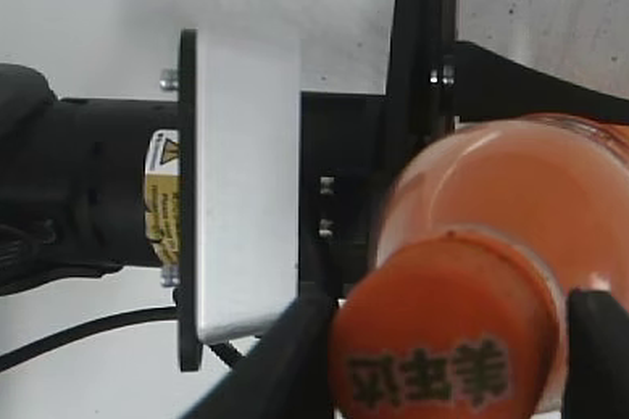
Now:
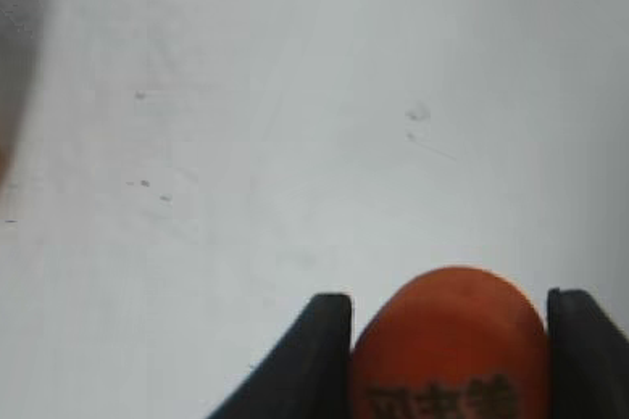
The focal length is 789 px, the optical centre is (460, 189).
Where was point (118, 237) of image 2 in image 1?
out of view
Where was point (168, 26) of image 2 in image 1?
out of view
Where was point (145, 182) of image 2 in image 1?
out of view
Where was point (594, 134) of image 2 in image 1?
out of view
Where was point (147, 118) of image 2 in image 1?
out of view
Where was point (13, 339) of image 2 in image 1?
out of view
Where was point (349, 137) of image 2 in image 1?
out of view
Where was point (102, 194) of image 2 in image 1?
out of view
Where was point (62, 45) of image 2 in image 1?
out of view
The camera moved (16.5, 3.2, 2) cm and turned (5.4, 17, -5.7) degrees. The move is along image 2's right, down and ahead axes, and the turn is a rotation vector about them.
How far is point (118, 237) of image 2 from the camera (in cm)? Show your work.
In image 1: out of view, so can't triangulate
Depth ≈ 31.9 cm
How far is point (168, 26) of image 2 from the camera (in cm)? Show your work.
In image 1: out of view, so can't triangulate
Depth ≈ 31.4 cm
